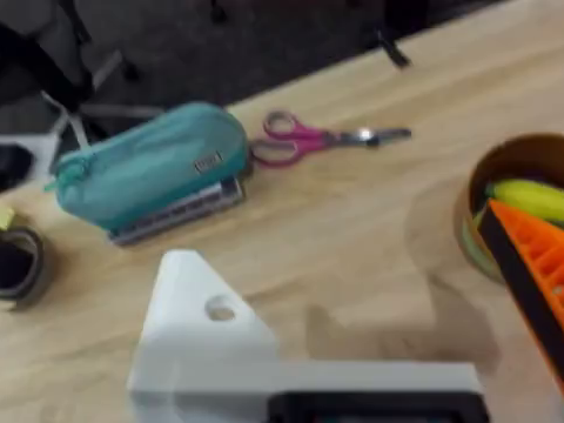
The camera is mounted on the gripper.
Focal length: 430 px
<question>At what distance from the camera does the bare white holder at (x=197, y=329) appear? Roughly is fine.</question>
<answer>12 cm</answer>
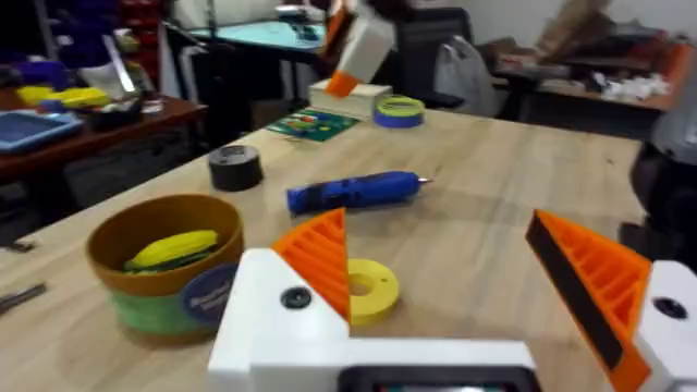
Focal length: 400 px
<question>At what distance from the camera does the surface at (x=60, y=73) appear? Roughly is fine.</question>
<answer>151 cm</answer>
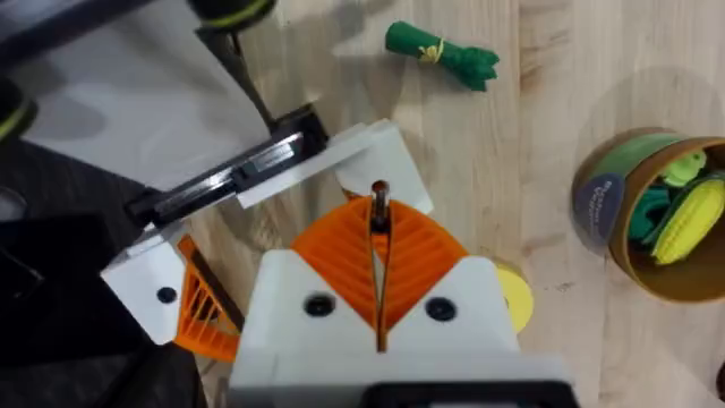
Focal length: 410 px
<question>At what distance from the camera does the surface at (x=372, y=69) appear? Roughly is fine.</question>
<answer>37 cm</answer>
